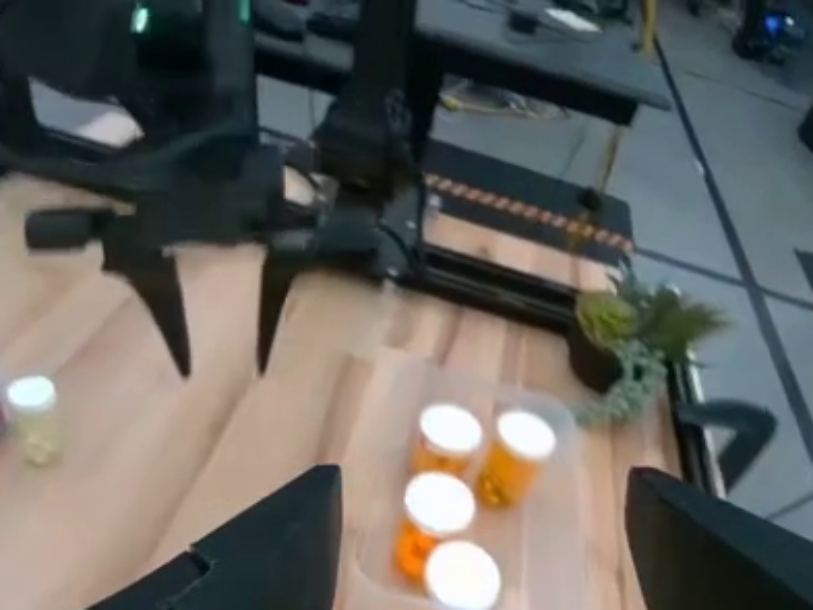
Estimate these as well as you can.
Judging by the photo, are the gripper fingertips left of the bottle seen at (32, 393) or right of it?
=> right
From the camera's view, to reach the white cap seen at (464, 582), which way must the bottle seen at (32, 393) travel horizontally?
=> right
